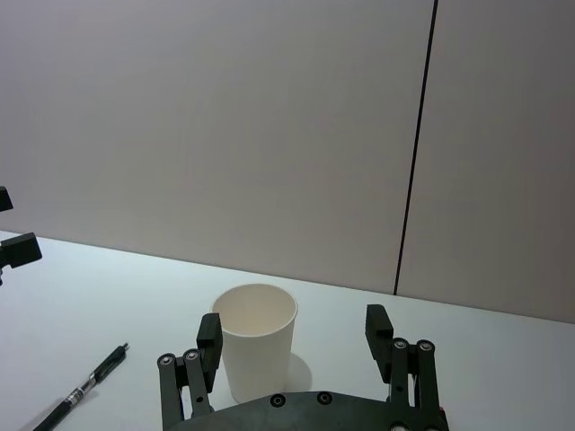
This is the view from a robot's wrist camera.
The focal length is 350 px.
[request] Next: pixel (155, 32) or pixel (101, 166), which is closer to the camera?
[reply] pixel (155, 32)
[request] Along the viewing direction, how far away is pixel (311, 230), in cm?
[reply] 61.5 centimeters
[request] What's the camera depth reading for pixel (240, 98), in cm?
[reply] 56.1 centimeters
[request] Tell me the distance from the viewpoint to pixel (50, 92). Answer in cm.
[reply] 62.8 centimeters
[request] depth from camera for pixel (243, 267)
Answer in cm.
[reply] 67.6 centimeters
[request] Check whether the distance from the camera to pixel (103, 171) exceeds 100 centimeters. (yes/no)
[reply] no
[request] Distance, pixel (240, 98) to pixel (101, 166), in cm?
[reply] 31.2 centimeters
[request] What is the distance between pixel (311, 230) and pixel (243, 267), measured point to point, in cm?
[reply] 15.8 centimeters
